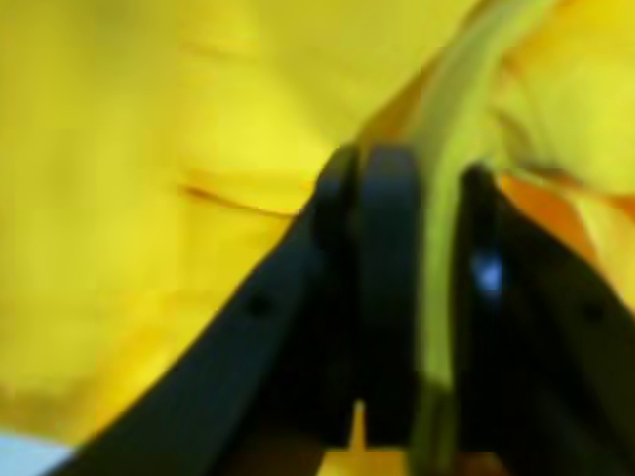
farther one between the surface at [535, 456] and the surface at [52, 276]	the surface at [52, 276]
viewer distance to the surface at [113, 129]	0.219 metres
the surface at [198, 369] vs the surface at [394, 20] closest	the surface at [198, 369]
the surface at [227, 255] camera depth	0.210 metres
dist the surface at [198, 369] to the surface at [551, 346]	0.038 metres
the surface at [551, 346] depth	0.073 metres
